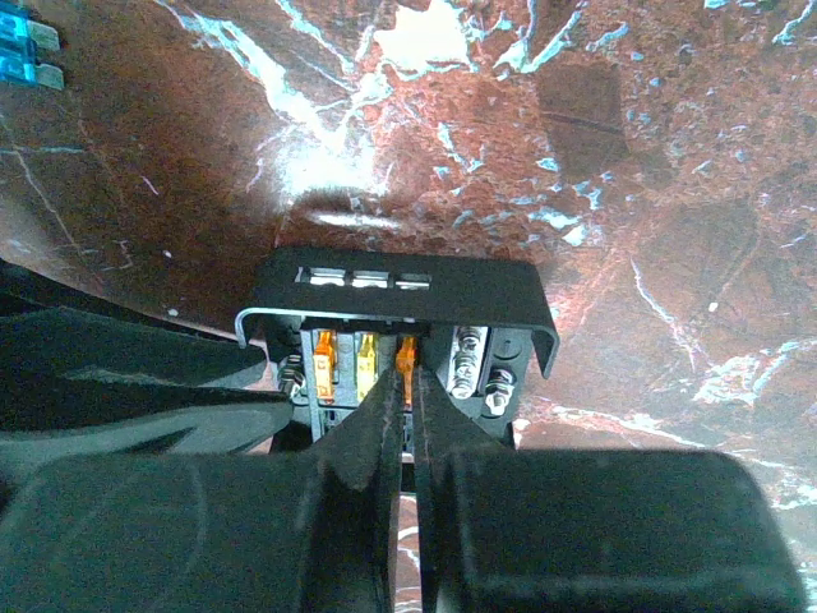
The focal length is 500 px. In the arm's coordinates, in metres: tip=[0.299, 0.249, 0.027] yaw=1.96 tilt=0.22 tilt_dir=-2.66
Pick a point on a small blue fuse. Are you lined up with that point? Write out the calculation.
Small blue fuse: at (23, 37)
Going straight down, the gripper lands at: (397, 313)
Gap right in the picture ≈ -0.087 m
Gap up in the picture ≈ 0.085 m
Picture right, in the arm's axes = (cos(yaw), sin(yaw)) = (cos(1.96), sin(1.96)) = (-0.379, 0.925)
Picture up, in the arm's axes = (-sin(yaw), cos(yaw)) = (-0.925, -0.379)
Move = gap right × picture right + gap up × picture up = -0.087 × (-0.379, 0.925) + 0.085 × (-0.925, -0.379) = (-0.046, -0.113) m
Target = tip + move = (0.299, 0.249) + (-0.046, -0.113) = (0.253, 0.136) m
Length of the move = √((-0.046)² + (-0.113)²) = 0.122 m
Lined up (within 0.02 m)? 0.122 ≥ 0.02, so no
